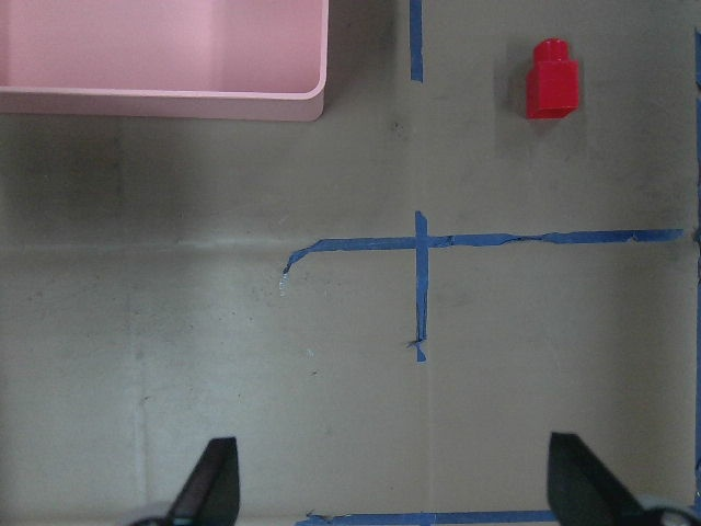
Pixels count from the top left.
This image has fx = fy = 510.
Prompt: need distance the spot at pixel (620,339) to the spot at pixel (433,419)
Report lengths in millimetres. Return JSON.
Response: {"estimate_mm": 174}

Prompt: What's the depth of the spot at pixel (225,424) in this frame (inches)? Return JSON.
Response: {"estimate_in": 17.4}

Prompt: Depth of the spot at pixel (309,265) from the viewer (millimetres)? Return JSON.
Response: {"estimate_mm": 434}

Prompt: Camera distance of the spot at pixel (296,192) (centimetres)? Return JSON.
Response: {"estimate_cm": 43.1}

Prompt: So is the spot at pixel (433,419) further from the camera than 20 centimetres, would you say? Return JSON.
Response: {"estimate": true}

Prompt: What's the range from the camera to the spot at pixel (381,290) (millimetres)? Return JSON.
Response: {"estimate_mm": 434}

